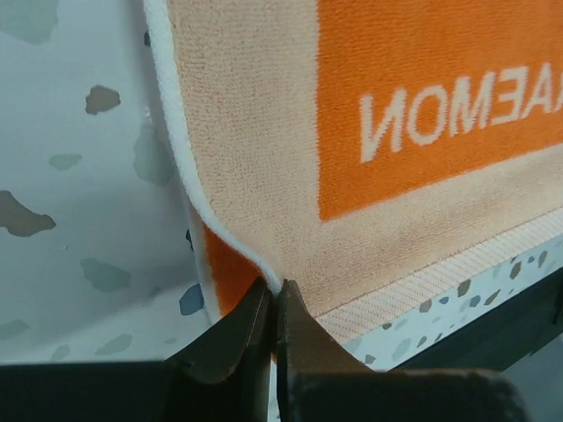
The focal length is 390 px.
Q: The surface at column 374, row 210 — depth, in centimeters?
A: 17.9
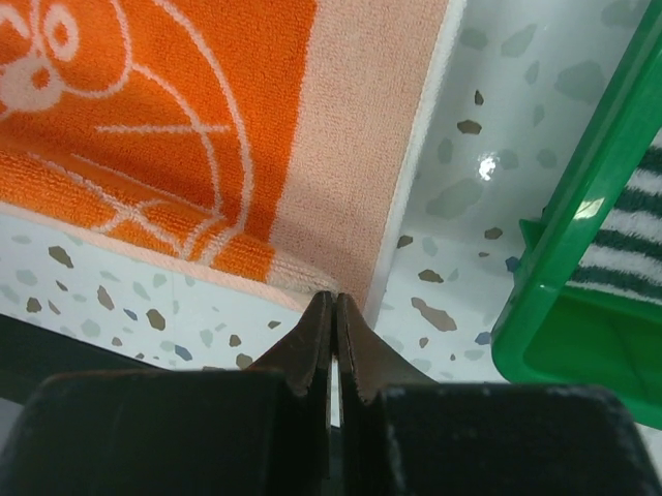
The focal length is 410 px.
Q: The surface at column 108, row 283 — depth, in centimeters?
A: 28.1
